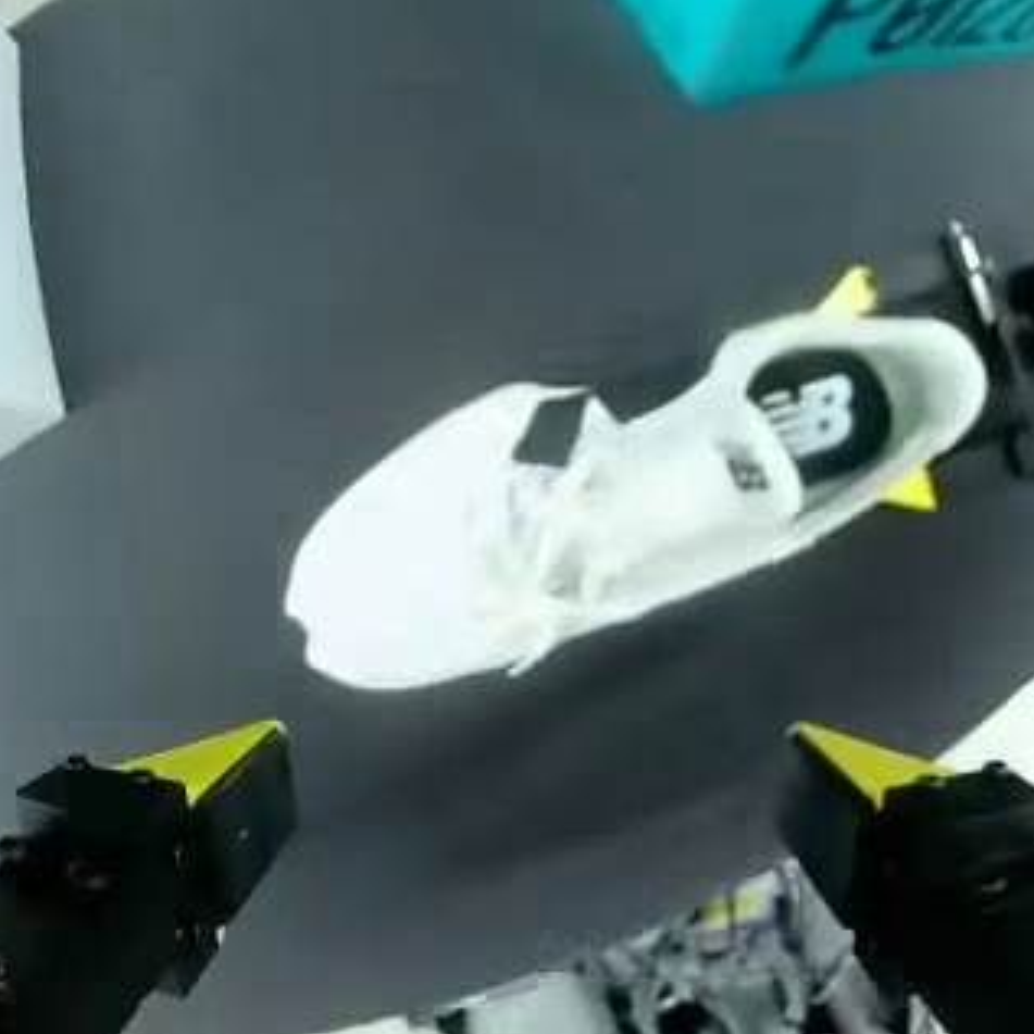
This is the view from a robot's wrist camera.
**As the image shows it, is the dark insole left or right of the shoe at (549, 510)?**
Right.

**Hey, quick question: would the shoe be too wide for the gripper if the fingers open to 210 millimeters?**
No.

